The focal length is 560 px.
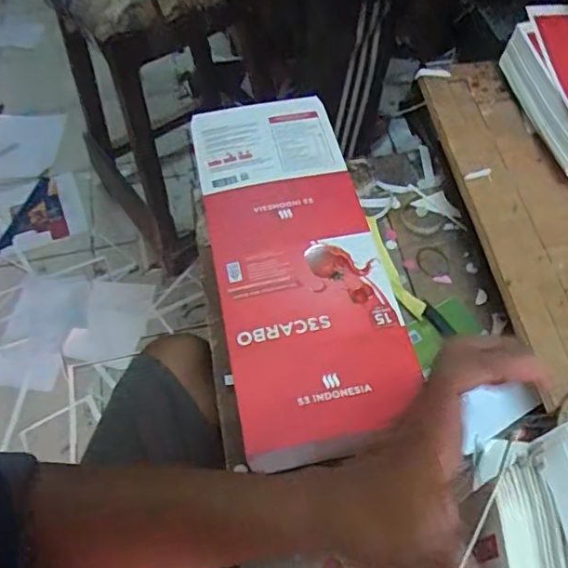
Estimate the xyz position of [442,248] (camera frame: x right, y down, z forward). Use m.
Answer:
(0.165, -0.037, 0.583)

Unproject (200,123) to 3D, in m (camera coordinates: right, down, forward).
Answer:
(-0.091, -0.174, 0.614)

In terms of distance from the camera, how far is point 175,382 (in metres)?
0.656

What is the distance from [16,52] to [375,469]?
7.919 ft

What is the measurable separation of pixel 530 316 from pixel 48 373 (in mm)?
1225

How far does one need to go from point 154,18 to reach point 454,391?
93.0 cm

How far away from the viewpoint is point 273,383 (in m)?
0.444

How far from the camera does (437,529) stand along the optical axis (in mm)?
262

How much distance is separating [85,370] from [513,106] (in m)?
1.130

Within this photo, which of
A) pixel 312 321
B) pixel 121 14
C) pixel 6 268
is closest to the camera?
pixel 312 321

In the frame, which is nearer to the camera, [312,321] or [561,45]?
[312,321]

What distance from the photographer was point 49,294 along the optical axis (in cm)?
149.4

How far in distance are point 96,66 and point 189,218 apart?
50.6cm

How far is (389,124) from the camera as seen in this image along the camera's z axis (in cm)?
181.4

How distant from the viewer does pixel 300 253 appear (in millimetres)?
510

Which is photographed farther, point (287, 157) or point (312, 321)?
point (287, 157)

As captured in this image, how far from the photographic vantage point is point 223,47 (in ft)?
5.405

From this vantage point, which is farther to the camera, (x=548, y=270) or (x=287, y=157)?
(x=287, y=157)

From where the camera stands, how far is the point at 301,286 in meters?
0.491

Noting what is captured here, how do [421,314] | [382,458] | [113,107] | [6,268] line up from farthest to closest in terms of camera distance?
1. [6,268]
2. [113,107]
3. [421,314]
4. [382,458]

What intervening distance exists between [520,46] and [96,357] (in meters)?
1.142

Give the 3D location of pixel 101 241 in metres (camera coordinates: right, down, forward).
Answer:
(-0.500, -0.117, 1.559)

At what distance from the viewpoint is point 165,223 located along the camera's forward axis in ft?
5.053
